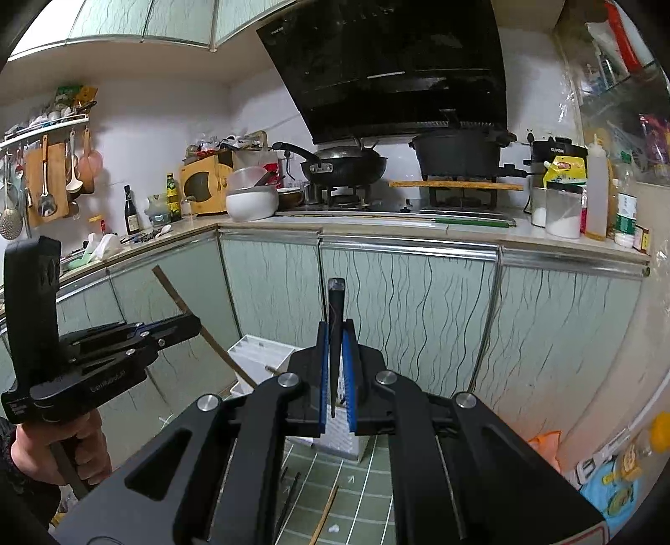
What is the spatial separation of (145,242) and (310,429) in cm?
87.1

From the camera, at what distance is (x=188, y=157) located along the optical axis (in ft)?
3.764

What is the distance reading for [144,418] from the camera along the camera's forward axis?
62.3 cm

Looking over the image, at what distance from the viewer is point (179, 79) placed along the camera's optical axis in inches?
40.03

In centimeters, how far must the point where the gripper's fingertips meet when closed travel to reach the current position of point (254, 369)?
30.4

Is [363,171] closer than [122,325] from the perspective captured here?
No

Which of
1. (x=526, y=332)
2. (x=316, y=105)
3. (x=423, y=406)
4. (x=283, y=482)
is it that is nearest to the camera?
(x=423, y=406)

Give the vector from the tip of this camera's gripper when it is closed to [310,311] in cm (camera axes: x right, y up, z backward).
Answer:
(-7.0, -9.7, -65.4)

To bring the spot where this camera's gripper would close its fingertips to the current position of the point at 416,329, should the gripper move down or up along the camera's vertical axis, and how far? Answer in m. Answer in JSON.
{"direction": "down", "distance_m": 0.118}

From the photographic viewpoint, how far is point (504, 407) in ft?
1.716

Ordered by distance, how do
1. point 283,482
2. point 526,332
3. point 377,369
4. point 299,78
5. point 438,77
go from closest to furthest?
point 377,369 → point 283,482 → point 526,332 → point 438,77 → point 299,78

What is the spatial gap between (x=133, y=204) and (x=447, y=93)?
1482 millimetres

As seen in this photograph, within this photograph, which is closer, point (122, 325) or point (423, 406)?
point (423, 406)

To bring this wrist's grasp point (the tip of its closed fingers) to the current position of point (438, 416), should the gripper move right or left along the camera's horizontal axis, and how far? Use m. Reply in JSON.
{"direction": "right", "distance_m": 0.032}

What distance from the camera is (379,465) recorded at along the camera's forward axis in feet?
1.118

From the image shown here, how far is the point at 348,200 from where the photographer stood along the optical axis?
93.9cm

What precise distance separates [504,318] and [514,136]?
50.8cm

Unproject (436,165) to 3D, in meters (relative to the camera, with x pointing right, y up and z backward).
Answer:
(0.313, 0.309, -0.687)

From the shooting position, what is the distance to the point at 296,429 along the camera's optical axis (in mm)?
66

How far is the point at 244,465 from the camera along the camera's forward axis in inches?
1.76

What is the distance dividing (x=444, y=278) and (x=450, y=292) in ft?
0.116

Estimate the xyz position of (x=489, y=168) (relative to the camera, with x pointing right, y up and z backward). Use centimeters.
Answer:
(45.7, 28.9, -60.7)

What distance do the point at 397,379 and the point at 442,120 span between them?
1.065 meters

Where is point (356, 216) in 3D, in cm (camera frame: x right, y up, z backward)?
(6.6, 13.9, -68.7)

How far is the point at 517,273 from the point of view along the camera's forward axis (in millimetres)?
433

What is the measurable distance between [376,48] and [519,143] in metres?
0.663

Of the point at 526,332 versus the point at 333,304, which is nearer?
the point at 333,304
